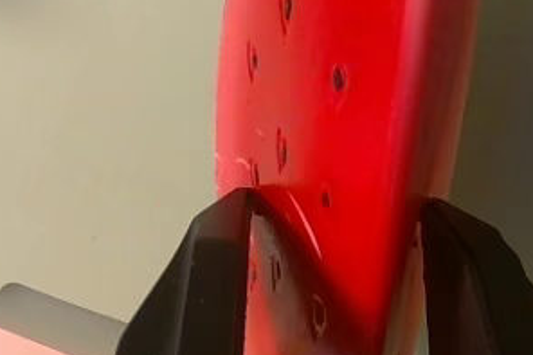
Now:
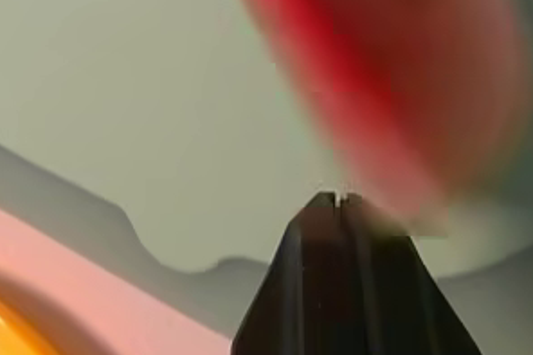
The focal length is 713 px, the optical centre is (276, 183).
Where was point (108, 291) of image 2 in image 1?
out of view
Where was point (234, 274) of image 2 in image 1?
out of view
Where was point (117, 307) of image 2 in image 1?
out of view
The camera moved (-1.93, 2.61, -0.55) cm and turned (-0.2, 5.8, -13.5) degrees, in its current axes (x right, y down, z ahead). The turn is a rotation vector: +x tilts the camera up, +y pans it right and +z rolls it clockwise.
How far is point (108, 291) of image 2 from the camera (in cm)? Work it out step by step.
Same point in image 1: out of view, so can't triangulate
Estimated depth ≈ 23.4 cm
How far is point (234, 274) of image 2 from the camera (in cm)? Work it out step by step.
Same point in image 1: out of view, so can't triangulate
Estimated depth ≈ 20.8 cm
